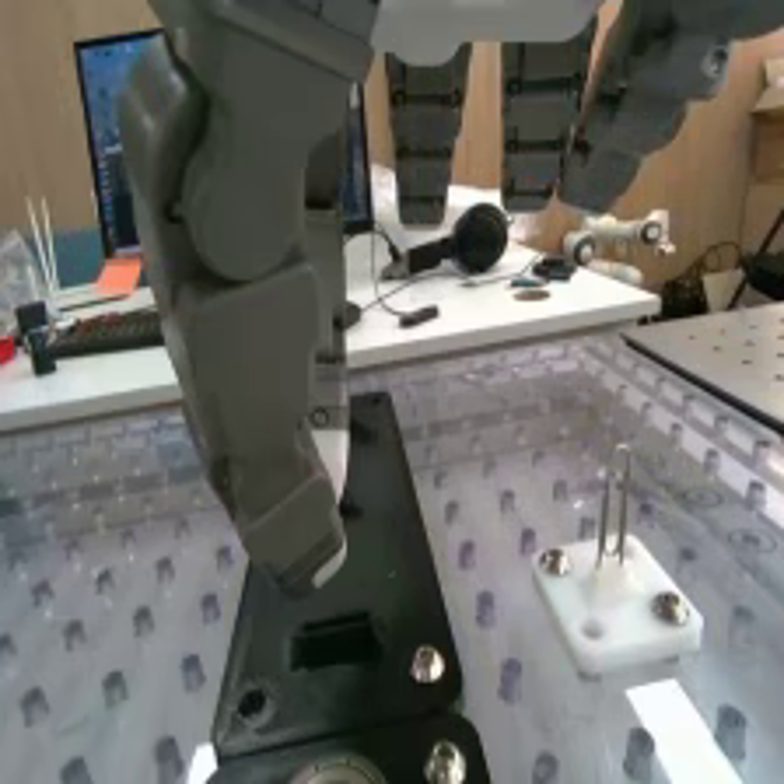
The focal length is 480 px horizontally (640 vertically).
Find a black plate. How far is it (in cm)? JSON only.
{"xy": [358, 579], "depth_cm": 17.0}
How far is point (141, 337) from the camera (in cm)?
78.5
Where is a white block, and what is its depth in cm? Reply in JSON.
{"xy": [617, 603], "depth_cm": 15.0}
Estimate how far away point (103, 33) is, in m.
2.333
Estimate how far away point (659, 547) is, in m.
0.179
